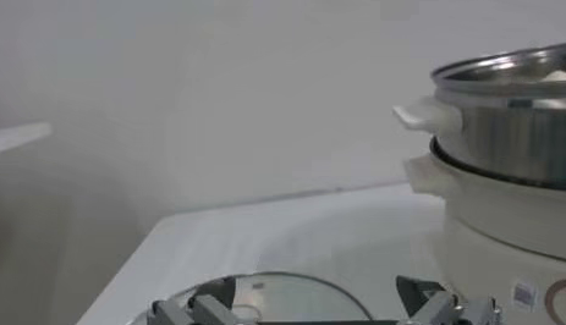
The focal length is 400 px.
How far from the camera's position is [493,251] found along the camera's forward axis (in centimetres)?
32.9

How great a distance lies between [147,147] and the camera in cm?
72.9

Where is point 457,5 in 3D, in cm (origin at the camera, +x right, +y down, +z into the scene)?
(27.8, -24.8, 64.3)

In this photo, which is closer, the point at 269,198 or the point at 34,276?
the point at 269,198

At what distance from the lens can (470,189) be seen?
0.336 m

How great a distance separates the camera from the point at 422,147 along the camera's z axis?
70.9 centimetres

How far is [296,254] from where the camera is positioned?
53.8cm

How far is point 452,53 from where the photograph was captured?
66.4cm

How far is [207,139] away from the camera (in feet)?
2.367

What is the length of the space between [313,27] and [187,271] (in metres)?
0.424

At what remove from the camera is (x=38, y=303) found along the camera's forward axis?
0.832m

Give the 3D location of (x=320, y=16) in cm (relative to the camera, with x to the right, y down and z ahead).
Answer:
(6.1, -23.2, 65.5)

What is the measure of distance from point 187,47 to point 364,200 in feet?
1.280

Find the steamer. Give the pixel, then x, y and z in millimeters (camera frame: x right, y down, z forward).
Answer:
(561,169), at (188, 4, 262)

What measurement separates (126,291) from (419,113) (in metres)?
0.418

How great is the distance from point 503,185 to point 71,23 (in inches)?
26.71

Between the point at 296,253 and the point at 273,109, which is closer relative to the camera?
the point at 296,253

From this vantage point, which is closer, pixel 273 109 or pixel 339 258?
pixel 339 258
